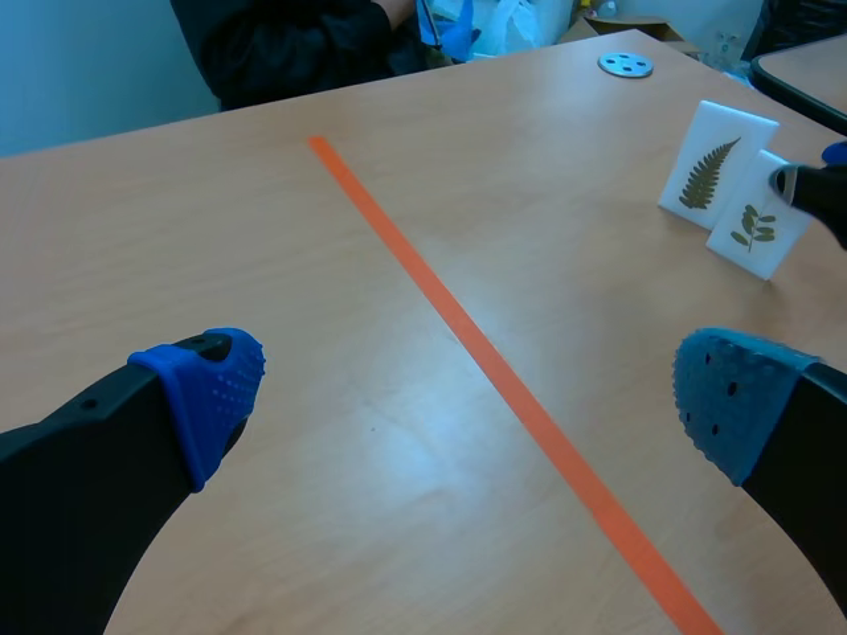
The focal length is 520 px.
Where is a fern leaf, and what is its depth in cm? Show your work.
Pixel: (698, 192)
Edges: (691, 208), (719, 145)
Size in the image = sqrt((719 - 691)^2 + (208 - 145)^2) = 69 px
True size ≈ 6.1 cm
Depth = focal length * true size / size in the image = 520 * 6.1 / 69 = 46.0 cm
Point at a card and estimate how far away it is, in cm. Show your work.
Pixel: (724, 139)
Edges: (690, 220), (740, 111)
Size in the image = sqrt((740 - 690)^2 + (220 - 111)^2) = 120 px
True size ≈ 10.3 cm
Depth = focal length * true size / size in the image = 520 * 10.3 / 120 = 44.6 cm
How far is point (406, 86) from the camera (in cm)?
63.3
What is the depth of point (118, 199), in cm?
47.9
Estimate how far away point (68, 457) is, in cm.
6.6
